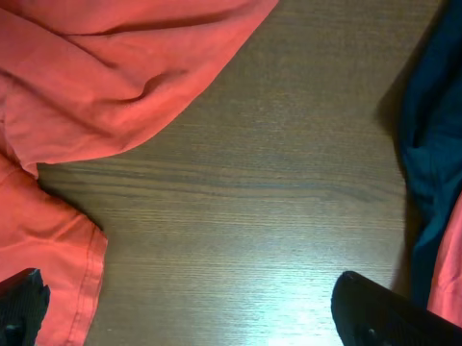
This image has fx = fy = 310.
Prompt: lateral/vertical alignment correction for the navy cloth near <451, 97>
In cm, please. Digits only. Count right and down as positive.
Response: 24.7, -1.4

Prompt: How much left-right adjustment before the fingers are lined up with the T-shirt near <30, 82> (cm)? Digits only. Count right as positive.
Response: -15.2

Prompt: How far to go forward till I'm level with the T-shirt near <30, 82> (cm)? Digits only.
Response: 23.2

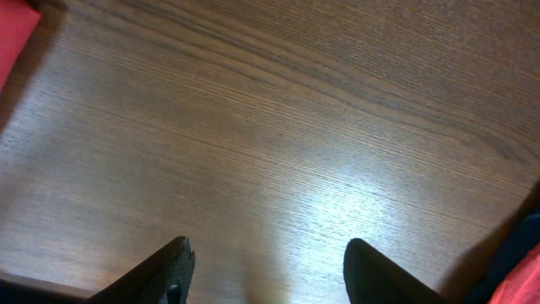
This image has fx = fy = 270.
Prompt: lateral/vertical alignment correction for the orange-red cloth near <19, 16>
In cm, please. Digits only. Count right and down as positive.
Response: -18.4, -7.8

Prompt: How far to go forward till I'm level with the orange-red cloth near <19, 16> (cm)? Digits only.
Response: 15.1

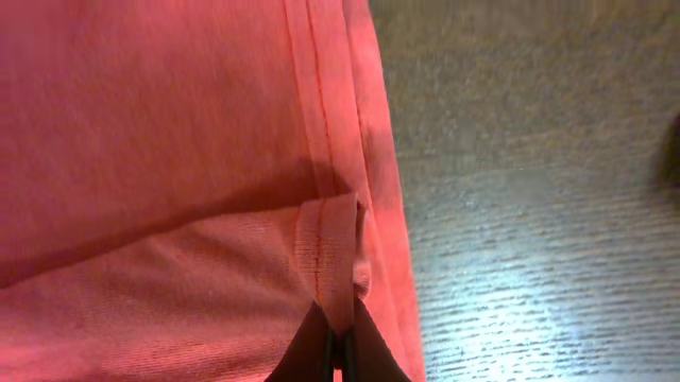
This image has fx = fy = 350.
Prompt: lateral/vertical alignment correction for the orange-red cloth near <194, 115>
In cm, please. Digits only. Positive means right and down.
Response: -4.4, -4.8

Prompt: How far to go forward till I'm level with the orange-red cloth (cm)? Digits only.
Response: 3.5

